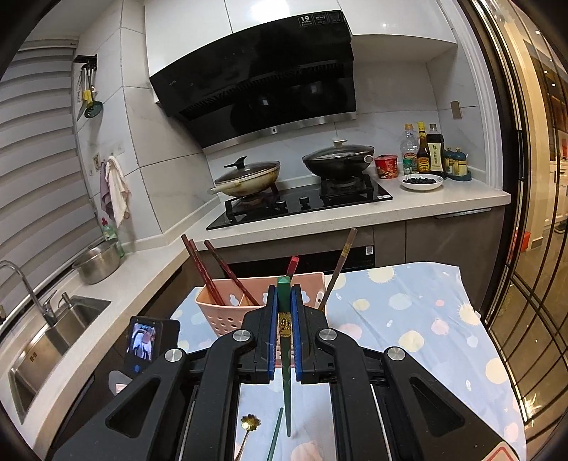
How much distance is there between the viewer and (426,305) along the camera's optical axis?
351 millimetres

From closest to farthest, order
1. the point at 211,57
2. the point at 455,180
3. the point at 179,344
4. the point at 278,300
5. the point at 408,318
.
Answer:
the point at 278,300 → the point at 408,318 → the point at 179,344 → the point at 211,57 → the point at 455,180

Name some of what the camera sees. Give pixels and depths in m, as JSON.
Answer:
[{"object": "pot", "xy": [98, 262], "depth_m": 0.663}]

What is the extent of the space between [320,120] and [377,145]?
34.8 centimetres

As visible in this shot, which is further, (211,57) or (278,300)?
(211,57)

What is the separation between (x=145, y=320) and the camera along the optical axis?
0.225 m

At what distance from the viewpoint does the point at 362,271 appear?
0.486 m

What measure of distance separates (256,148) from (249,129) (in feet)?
0.443

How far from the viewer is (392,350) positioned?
6.3 cm

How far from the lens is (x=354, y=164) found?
781mm

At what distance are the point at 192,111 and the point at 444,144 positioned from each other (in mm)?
1392

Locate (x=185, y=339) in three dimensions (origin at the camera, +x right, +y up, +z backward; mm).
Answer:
(-219, -222, -411)

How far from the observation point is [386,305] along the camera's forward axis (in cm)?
38.4

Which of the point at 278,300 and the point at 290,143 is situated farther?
the point at 290,143

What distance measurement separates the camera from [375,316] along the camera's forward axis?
370 millimetres

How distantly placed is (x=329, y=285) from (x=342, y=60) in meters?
0.868

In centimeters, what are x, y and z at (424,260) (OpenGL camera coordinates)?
(51.9, -8.0, -70.5)

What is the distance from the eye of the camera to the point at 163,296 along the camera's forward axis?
61.9cm
